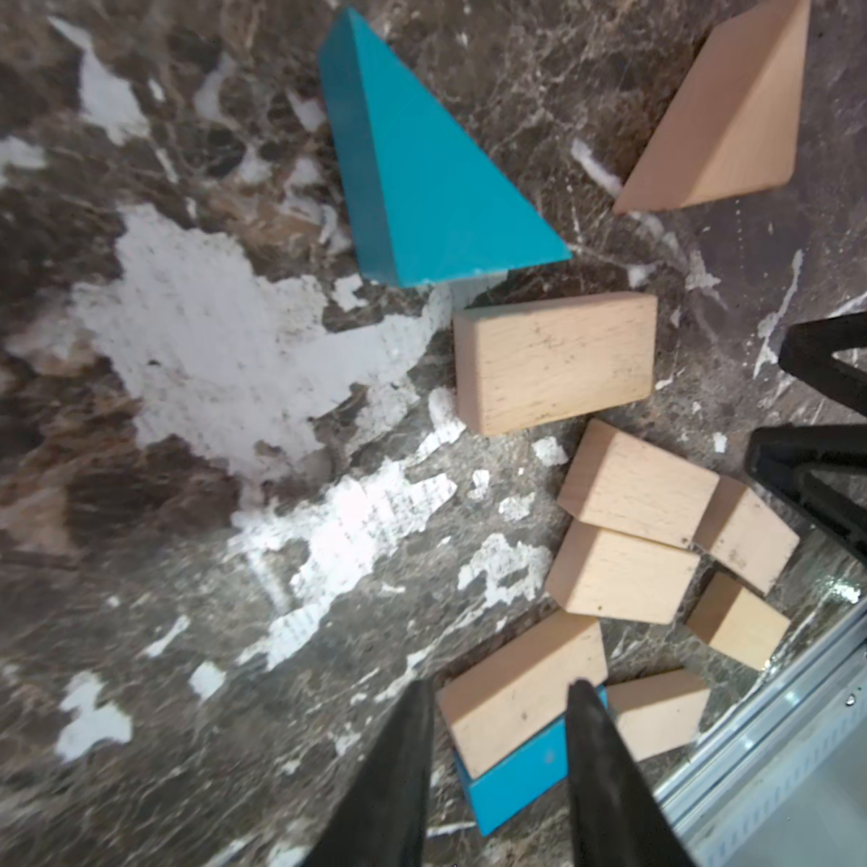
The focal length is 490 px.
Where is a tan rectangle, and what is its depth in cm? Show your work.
Pixel: (509, 696)
Edges: (453, 737), (600, 632)
Apparent size = √((600 - 453)² + (737 - 632)²) = 181 px
Physical size ≈ 5.9 cm
Distance from the camera = focal length · physical size / apparent size = 490 · 5.9 / 181 = 16.0 cm
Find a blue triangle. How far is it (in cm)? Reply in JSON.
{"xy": [441, 218], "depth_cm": 9.0}
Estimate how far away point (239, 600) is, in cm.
12.3
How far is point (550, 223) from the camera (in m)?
0.134
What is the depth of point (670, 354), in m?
0.171
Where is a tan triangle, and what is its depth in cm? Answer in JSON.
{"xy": [720, 149], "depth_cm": 11.7}
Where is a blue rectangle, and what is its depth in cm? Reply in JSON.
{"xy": [532, 769], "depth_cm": 17.8}
